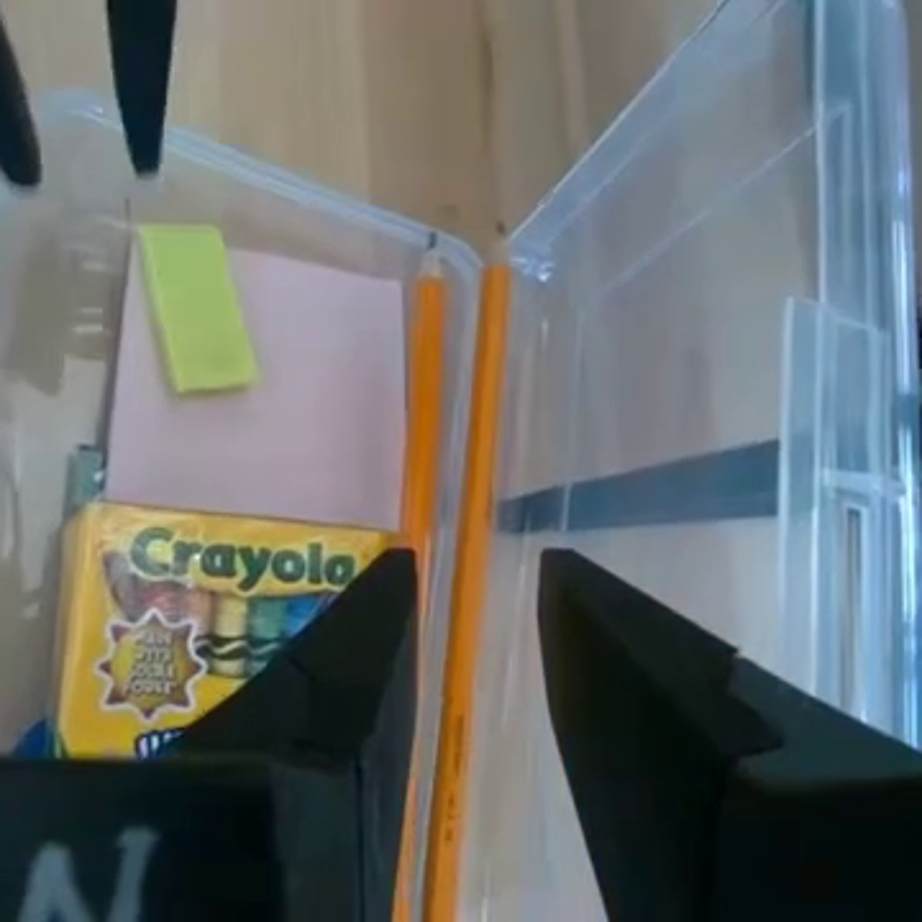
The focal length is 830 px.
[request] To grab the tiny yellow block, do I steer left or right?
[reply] Left for the tiny yellow block.
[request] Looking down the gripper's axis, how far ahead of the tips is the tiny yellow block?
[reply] It's 12.7 centimetres.
